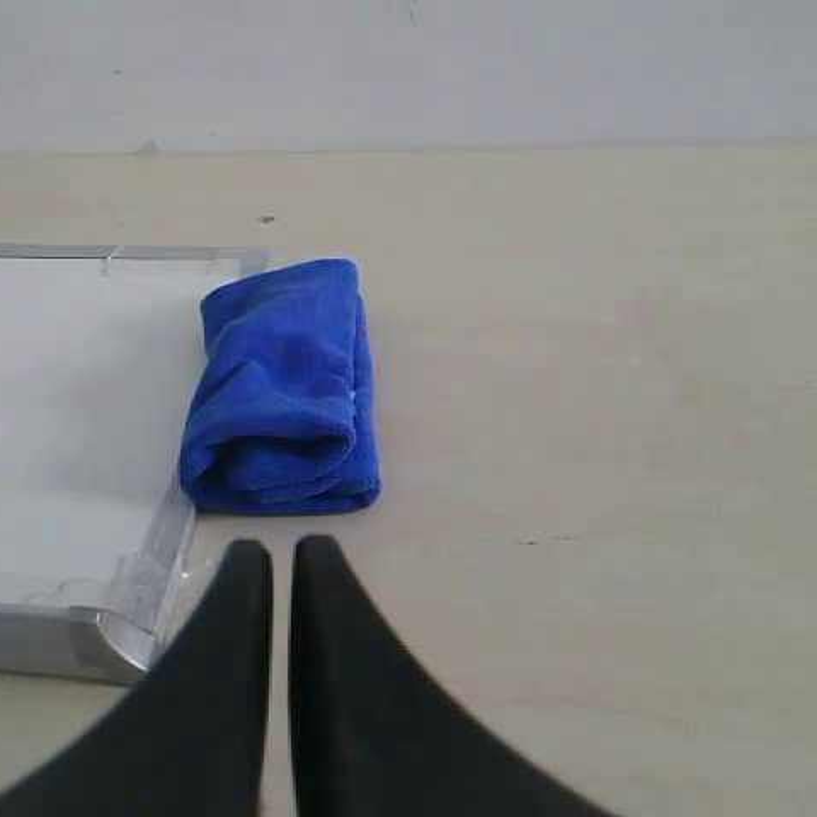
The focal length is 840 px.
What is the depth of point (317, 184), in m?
0.618
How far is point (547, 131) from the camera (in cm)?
63.3
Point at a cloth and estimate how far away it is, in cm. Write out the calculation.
Pixel: (283, 388)
Edge pixels: (196, 387), (373, 387)
Span in the image = 373 − 196 = 177 px
Actual span ≈ 8.5 cm
Depth = focal length × actual span / span in the image = 840 × 8.5 / 177 = 40.3 cm
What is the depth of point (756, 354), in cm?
42.0
